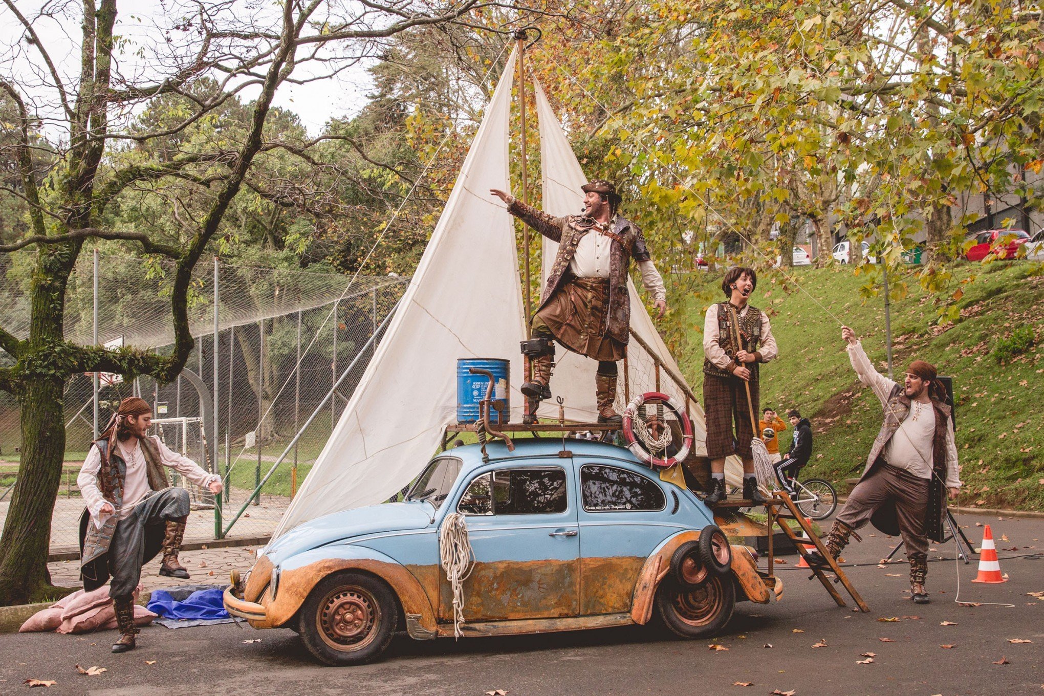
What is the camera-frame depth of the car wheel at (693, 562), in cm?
679.3
